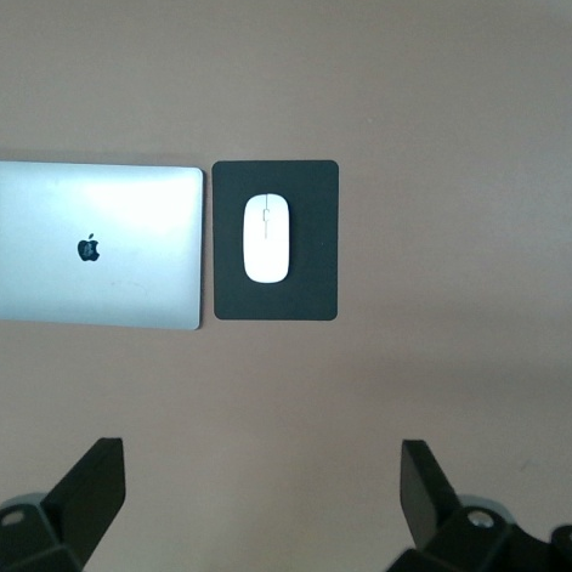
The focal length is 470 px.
Moving the silver laptop which way, left or right, would make it more off-centre in the picture?
a: right
b: left
Answer: b
Does the silver laptop fall inside the right half of the frame?
a: yes
b: no
Answer: b
If each had a box made to fit it snugly and you swapped their boxes, which would rattle around loosely, the silver laptop or the mouse?
a: the mouse
b: the silver laptop
Answer: a
